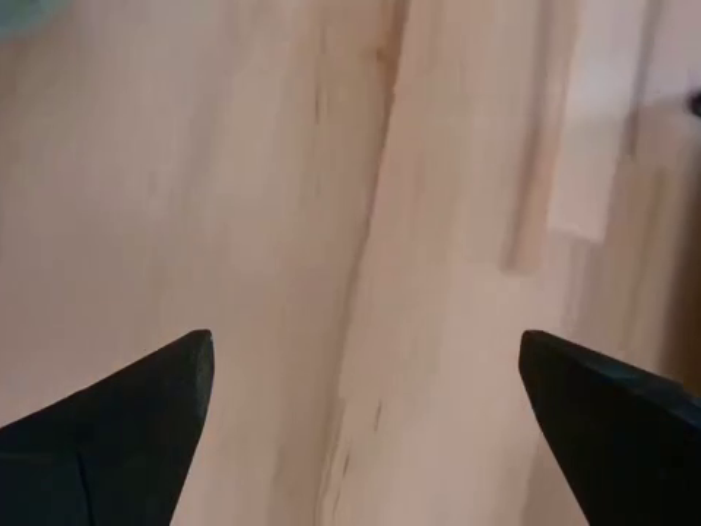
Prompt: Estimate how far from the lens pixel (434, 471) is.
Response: around 21.0 cm

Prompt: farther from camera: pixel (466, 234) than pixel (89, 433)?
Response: yes

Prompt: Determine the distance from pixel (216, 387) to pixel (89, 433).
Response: around 11.3 cm

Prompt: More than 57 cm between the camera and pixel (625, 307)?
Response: no

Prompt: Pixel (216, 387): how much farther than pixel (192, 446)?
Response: around 7.9 cm

